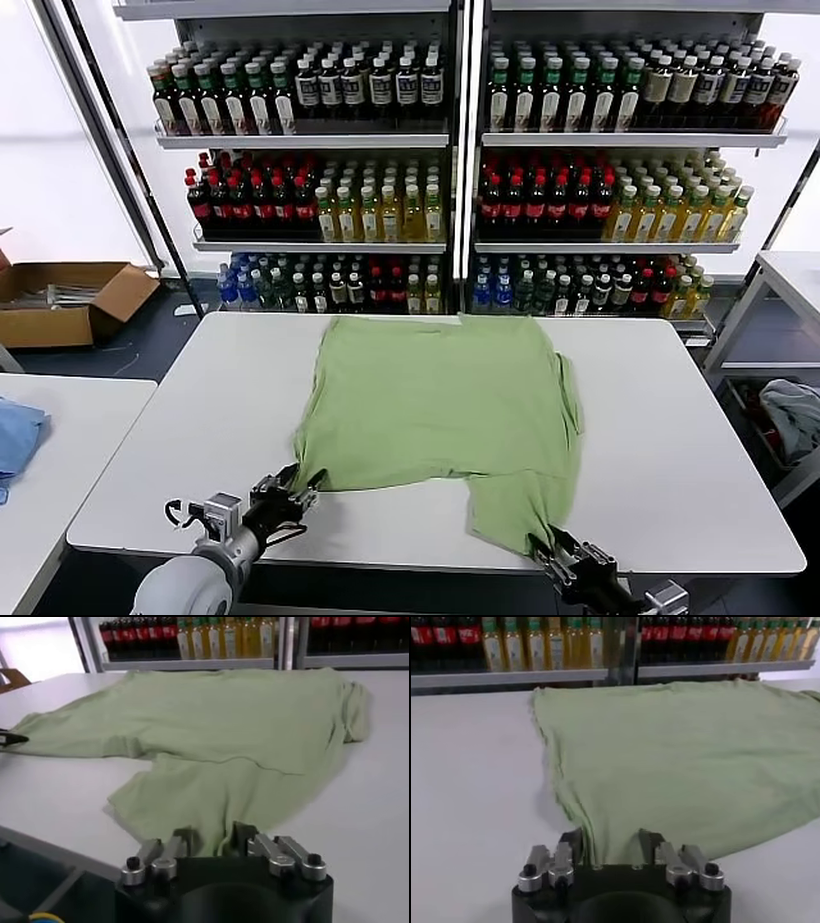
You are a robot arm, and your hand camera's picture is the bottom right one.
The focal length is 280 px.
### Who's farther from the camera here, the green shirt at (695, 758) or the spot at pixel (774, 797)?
green shirt at (695, 758)

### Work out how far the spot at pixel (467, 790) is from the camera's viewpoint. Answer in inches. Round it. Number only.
11

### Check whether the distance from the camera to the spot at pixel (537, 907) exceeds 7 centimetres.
yes

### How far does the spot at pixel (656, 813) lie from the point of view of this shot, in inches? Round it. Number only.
11

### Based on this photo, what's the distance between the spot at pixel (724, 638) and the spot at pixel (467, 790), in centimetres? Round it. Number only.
118

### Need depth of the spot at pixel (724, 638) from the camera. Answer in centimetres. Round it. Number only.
115

